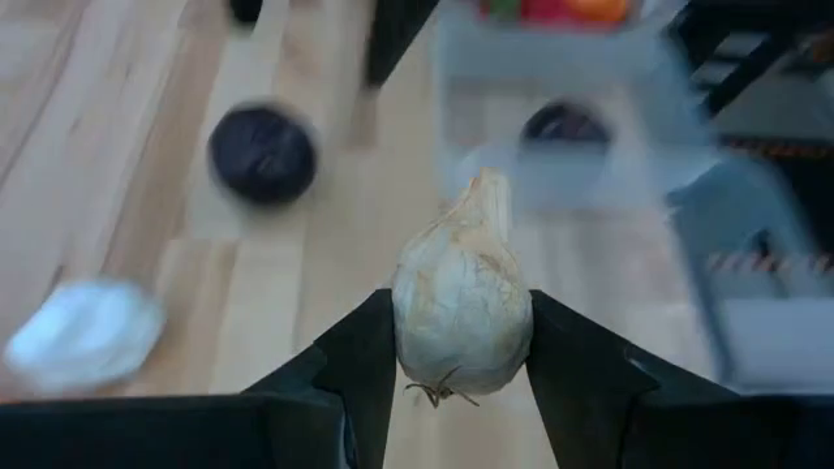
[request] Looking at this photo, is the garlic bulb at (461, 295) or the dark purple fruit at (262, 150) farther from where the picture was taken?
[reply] dark purple fruit
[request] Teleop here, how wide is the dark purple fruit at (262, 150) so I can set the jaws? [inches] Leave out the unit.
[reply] 2.4
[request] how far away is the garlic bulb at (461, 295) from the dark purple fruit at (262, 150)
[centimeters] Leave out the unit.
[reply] 19.9
